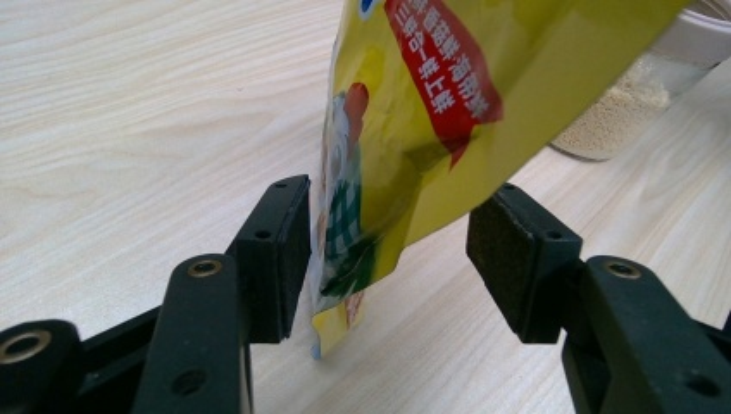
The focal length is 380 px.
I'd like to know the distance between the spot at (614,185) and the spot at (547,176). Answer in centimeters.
4.9 centimeters
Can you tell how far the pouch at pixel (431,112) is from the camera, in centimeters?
6.4 centimeters
